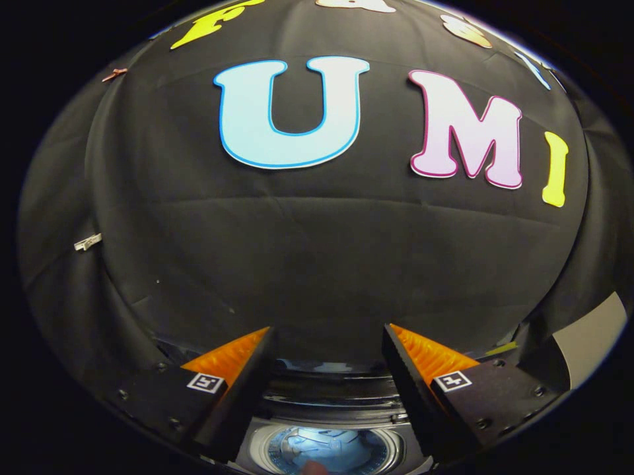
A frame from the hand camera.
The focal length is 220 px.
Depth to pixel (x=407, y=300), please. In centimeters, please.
53.1 cm.
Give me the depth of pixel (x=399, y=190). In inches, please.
16.7 in.
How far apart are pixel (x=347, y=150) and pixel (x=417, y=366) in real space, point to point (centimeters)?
41.3 cm.
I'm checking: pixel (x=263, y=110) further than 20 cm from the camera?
Yes.
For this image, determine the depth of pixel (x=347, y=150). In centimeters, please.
39.2 cm.
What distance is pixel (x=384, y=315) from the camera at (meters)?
0.550 m.
